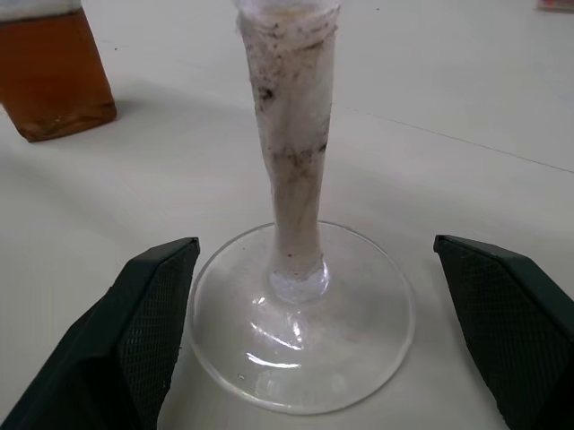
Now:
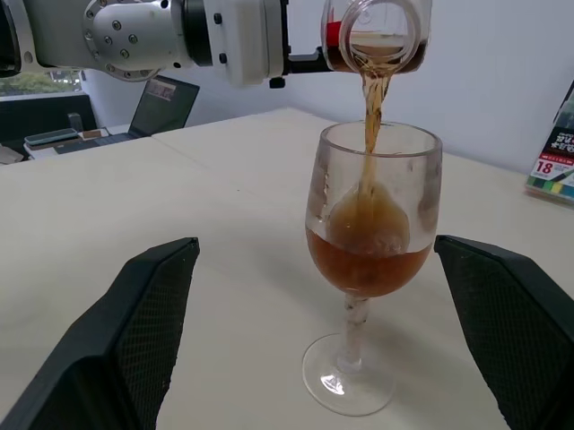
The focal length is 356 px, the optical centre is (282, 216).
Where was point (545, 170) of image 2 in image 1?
out of view
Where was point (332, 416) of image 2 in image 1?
[275, 389]
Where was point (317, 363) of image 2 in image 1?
[239, 278]
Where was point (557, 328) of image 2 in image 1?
on the gripper
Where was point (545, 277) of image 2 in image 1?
on the gripper
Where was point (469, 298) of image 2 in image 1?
on the gripper
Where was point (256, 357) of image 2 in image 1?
hidden
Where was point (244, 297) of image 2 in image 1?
[106, 186]
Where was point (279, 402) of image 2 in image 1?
hidden
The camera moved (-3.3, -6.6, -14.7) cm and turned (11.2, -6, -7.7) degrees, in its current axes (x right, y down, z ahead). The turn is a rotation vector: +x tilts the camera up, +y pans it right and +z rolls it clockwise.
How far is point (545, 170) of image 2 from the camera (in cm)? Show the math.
Match in image 1: out of view, so can't triangulate
Depth ≈ 49.6 cm
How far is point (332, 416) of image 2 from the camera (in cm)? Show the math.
Match in image 1: (275, 389)
Lens distortion: small
Corrected for the turn = (275, 389) rotated by (-11.2, 6, 7.7) degrees = (283, 485)
Shift in y = 485 - 416 = 69 px
Pixels from centre = 485 - 216 = 269 px
Depth = (focal length * move down - pixels from centre * move ahead) / shift = (356 * (-6.6) - 269 * (-14.7)) / 69 = (-2349.6 - (-3954.3)) / 69 = 1604.7 / 69 = 23.3 cm
